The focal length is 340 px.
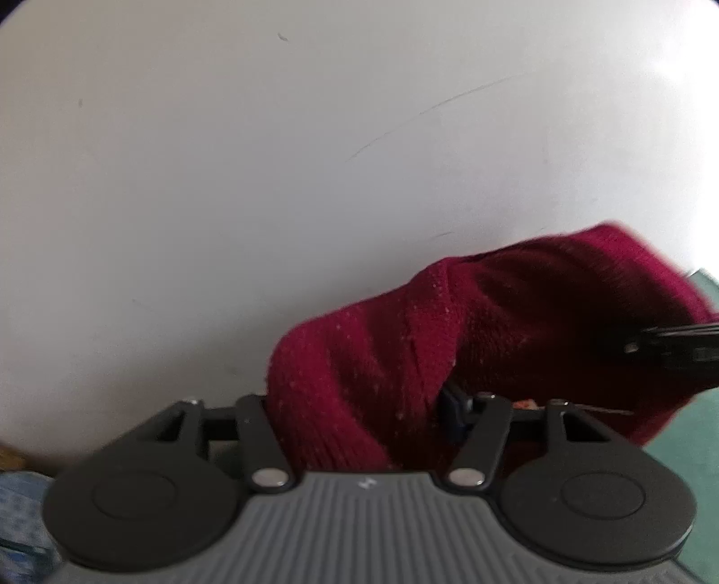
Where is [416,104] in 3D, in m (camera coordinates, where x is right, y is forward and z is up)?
(0.033, 0.200, 0.132)

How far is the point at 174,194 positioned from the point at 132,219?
3.9 cm

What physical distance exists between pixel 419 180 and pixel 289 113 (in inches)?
4.13

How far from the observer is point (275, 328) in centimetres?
27.7

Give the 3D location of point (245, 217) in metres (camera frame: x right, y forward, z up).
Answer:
(-0.085, 0.216, 0.057)

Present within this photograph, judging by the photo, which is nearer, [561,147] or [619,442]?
[619,442]

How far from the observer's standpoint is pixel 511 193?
0.851 feet

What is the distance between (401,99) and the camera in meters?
0.20

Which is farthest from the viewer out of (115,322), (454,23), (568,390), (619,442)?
(115,322)

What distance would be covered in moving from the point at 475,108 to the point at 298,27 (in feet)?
0.45

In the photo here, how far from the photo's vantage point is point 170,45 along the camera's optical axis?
130 mm

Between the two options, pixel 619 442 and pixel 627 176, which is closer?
pixel 619 442

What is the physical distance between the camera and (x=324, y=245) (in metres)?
0.25

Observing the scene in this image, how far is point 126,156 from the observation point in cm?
16.1

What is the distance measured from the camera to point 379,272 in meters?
0.27

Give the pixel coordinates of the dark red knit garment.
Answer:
(517, 323)

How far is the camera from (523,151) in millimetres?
238

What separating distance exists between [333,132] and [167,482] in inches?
8.18
